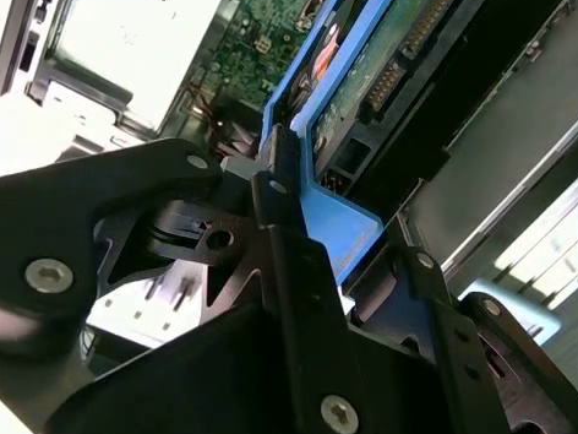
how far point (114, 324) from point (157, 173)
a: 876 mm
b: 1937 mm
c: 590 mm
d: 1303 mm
c: 590 mm
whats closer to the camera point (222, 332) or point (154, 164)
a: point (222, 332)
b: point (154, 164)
a: point (222, 332)
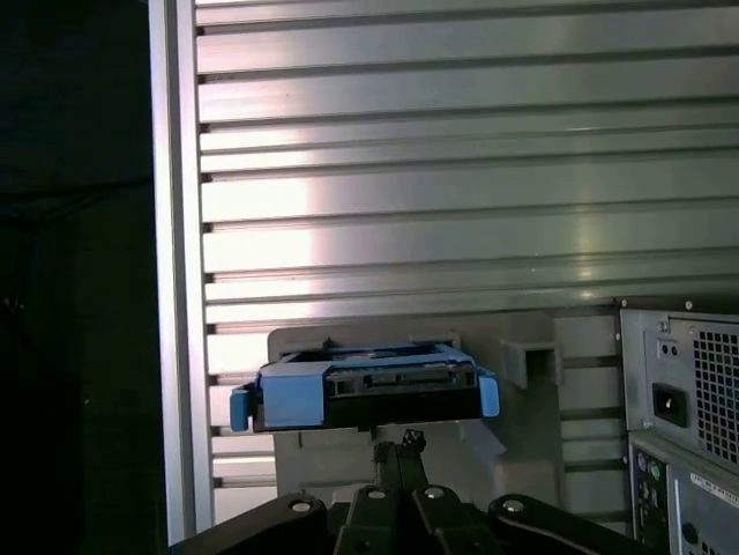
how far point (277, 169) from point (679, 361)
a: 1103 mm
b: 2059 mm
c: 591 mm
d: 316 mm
d: 316 mm
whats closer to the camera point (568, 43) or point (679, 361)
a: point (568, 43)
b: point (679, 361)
b: point (679, 361)
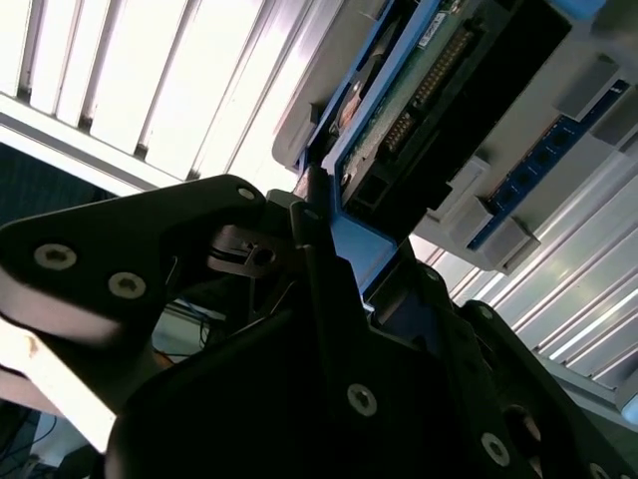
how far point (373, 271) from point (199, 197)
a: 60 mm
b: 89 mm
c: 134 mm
a: 60 mm
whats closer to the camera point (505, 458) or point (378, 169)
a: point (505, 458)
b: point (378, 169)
a: point (505, 458)
